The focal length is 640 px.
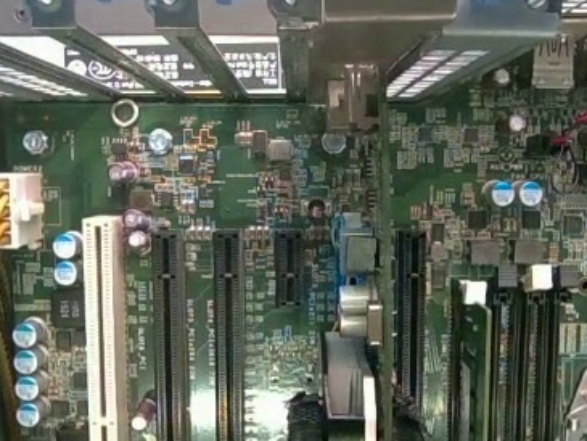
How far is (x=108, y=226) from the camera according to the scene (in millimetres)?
205

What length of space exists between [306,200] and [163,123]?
5.4 centimetres

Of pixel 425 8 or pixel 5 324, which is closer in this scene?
pixel 425 8

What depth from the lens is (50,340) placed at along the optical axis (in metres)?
0.218

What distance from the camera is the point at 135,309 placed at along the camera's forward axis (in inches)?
8.58

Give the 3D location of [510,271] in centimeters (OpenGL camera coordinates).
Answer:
(7.0, -1.6, -20.1)

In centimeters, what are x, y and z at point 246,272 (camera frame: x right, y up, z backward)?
(-1.6, -1.8, -21.7)

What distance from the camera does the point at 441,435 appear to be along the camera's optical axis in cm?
22.0

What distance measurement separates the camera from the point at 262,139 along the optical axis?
0.699 ft

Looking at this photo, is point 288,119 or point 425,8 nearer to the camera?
point 425,8

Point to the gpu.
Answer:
(351, 409)

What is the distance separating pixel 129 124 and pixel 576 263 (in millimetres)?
160

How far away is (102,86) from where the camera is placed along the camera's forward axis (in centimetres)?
18.6

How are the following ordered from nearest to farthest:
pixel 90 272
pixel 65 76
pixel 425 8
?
1. pixel 425 8
2. pixel 65 76
3. pixel 90 272

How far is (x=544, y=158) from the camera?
21.3cm

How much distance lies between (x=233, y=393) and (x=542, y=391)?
10.8 cm

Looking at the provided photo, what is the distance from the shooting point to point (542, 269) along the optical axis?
0.199m

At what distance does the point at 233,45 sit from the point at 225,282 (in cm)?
10.8
